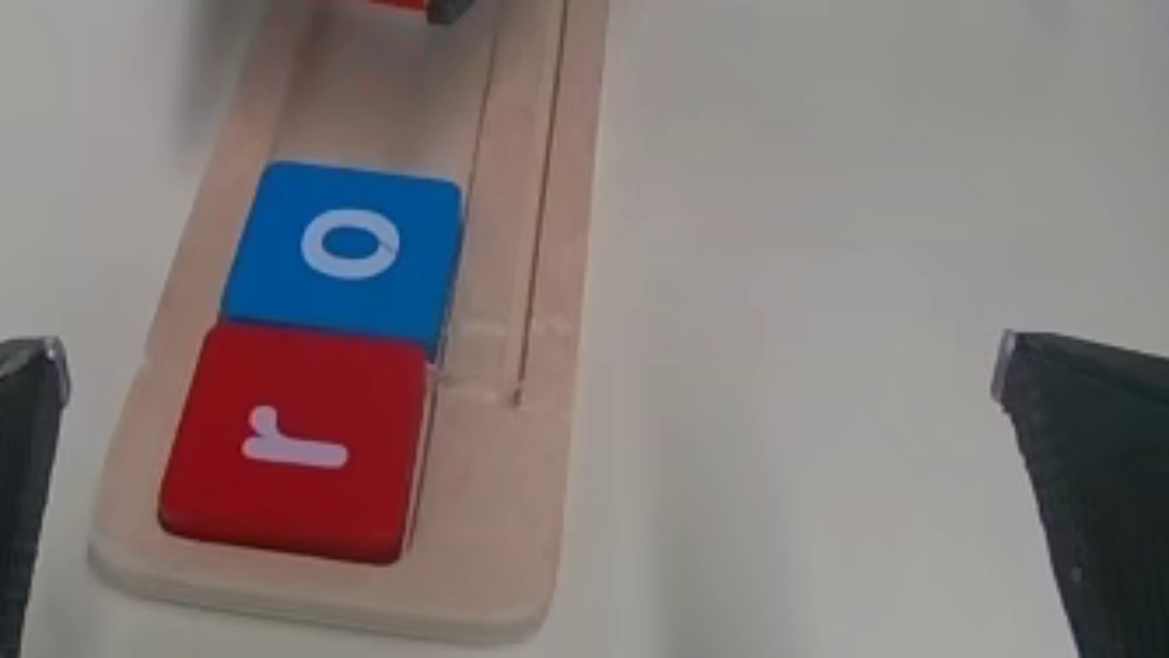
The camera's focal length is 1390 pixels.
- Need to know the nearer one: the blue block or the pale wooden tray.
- the blue block
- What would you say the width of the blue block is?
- about 30 mm
